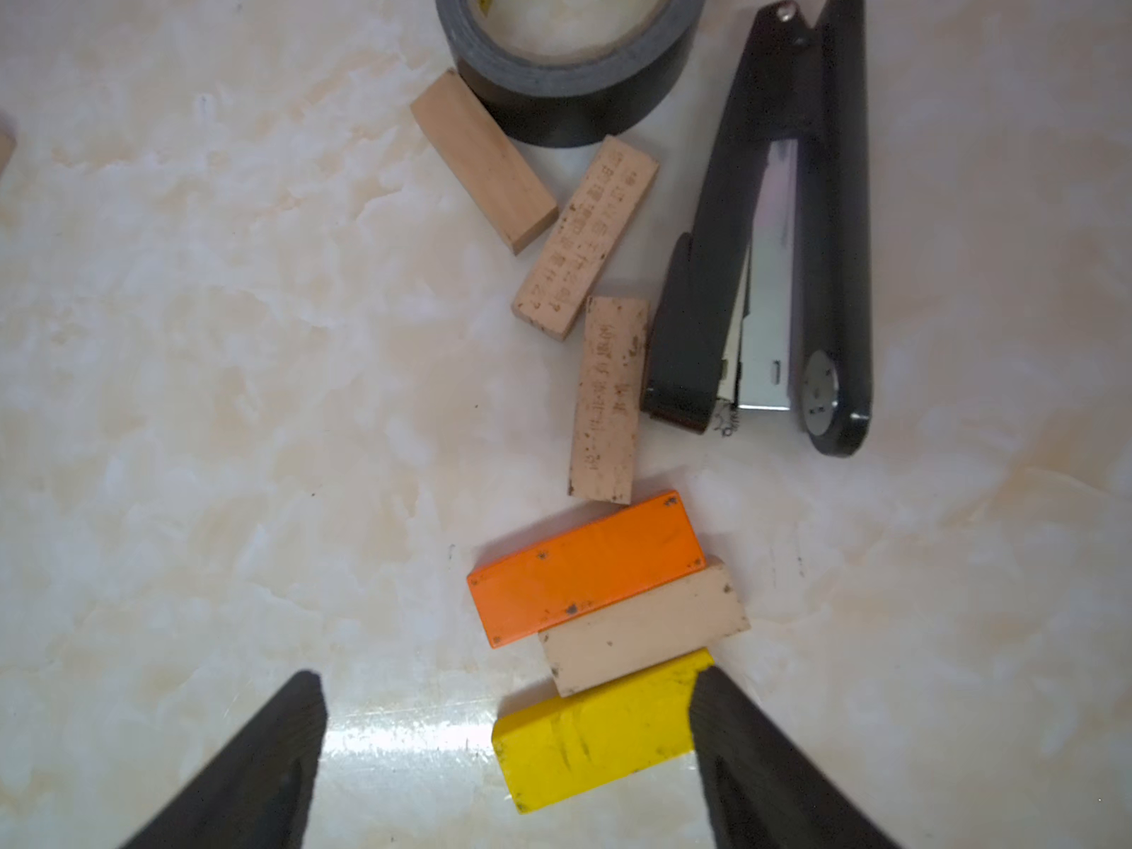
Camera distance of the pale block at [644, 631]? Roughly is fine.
approximately 0.18 m
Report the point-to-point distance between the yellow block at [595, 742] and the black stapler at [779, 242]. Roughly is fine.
approximately 0.19 m
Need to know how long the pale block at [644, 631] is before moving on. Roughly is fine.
approximately 0.08 m
